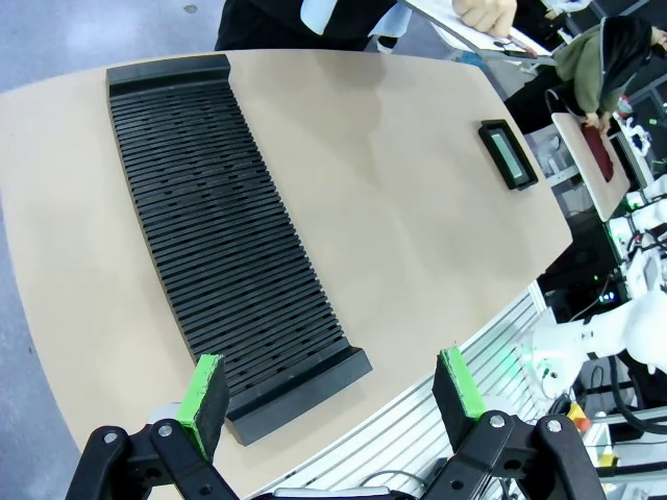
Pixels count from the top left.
> Distance of the spot at (x=271, y=144) from the lens? In mm, please.
518 millimetres
> Now determine: the spot at (x=474, y=85) or the spot at (x=508, y=233), which is farther from the camera?
the spot at (x=474, y=85)
> am i right that the spot at (x=593, y=483) is further from camera than the spot at (x=618, y=163)
no
> Please tell me the depth of the spot at (x=310, y=224) as seen from the camera. In mm, please.
507 millimetres
